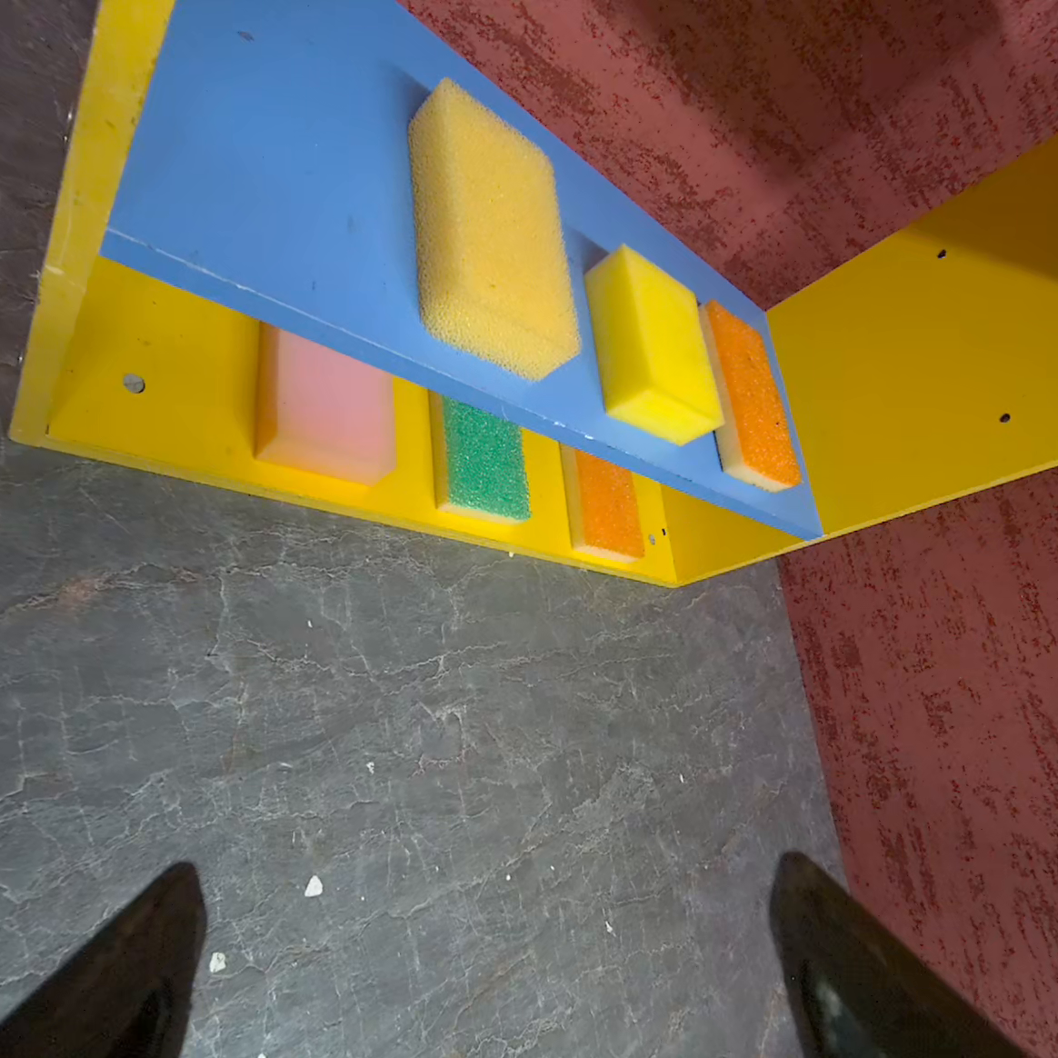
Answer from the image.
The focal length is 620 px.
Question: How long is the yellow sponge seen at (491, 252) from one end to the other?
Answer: 0.119 m.

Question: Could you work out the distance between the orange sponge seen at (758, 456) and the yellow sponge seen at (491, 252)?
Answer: Estimated: 0.232 m.

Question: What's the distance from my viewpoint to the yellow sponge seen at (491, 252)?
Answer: Close to 0.253 m.

